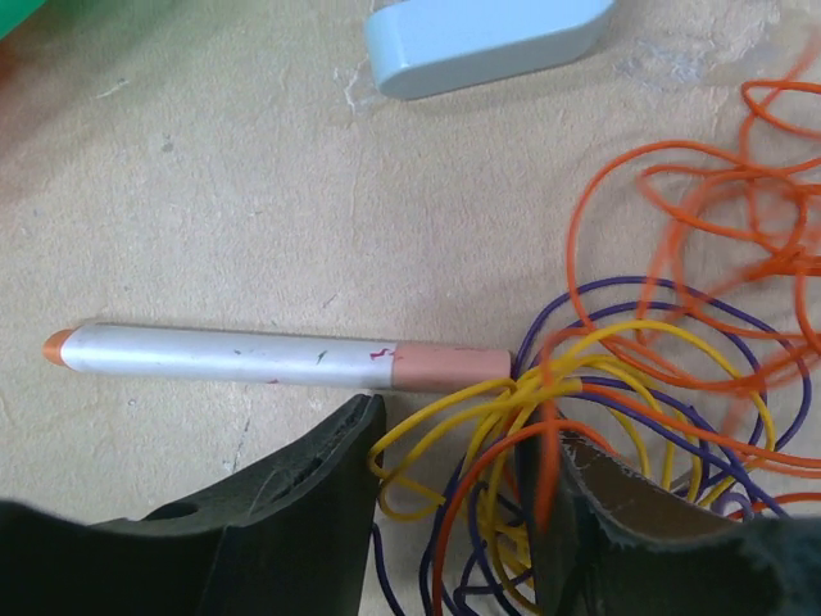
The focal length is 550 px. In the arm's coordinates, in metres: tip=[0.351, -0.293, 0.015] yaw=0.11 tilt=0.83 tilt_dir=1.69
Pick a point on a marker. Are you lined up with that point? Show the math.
Marker: pixel (103, 349)
Going straight down, the gripper lands at: (451, 406)
Error right in the picture ≈ -0.094 m
Error up in the picture ≈ 0.014 m
Picture right, in the arm's axes = (cos(yaw), sin(yaw)) = (cos(0.11), sin(0.11)) = (0.994, 0.110)
Picture up, in the arm's axes = (-sin(yaw), cos(yaw)) = (-0.110, 0.994)
Move = error right * picture right + error up * picture up = -0.094 * (0.994, 0.110) + 0.014 * (-0.110, 0.994) = (-0.095, 0.004) m
Goal = tip + move = (0.351, -0.293) + (-0.095, 0.004) = (0.256, -0.289) m
Distance to move = sqrt((-0.095)^2 + 0.004^2) = 0.095 m
Lined up (within 0.02 m)? 0.095 >= 0.02, so no
